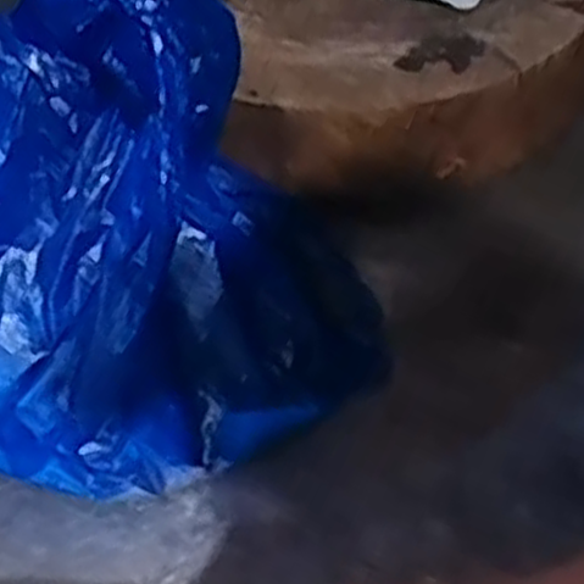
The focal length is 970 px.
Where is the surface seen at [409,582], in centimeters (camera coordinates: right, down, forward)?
(6.4, 15.8, 53.9)

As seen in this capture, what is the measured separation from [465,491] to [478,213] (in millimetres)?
201

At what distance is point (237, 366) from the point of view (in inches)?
21.79

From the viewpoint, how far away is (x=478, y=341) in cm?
61.4

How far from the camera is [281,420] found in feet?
1.871

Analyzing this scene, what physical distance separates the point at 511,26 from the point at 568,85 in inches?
2.36

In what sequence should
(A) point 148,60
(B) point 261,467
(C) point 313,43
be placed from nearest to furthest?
1. (A) point 148,60
2. (B) point 261,467
3. (C) point 313,43

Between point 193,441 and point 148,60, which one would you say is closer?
point 148,60

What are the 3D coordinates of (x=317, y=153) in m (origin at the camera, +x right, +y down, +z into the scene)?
(0.017, -0.090, 0.624)

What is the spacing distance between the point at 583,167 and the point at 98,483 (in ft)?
1.311

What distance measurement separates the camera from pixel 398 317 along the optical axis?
622mm

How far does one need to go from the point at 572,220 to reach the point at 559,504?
0.729ft

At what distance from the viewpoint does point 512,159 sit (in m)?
0.668

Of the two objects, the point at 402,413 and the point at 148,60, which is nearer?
the point at 148,60

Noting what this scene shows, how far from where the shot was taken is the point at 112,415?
0.512 metres

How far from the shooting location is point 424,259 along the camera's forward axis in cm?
65.3

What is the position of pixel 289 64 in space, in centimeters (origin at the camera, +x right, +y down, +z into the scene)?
(-0.2, -14.6, 61.4)

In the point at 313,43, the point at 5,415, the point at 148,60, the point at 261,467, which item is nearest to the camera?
the point at 148,60

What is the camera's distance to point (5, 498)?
565 millimetres

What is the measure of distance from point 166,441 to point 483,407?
19.3 cm

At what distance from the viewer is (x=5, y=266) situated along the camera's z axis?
19.69 inches

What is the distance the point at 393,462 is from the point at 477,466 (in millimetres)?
49
